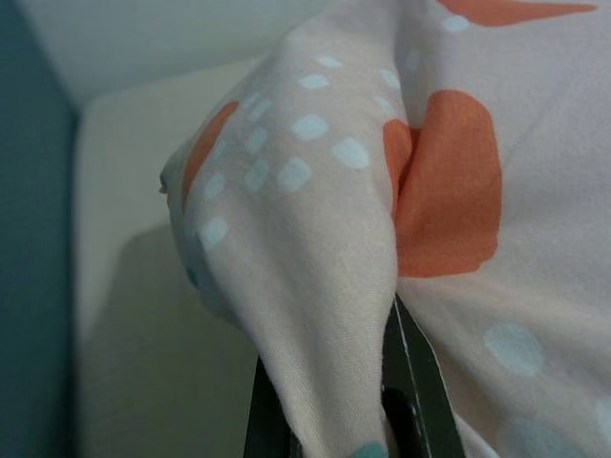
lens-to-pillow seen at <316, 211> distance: 76 mm.
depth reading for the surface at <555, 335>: 78 mm.
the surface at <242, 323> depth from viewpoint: 70 mm.
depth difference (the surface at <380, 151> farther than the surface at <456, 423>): 26 mm.
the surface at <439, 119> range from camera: 102 mm.
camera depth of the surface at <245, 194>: 89 mm.
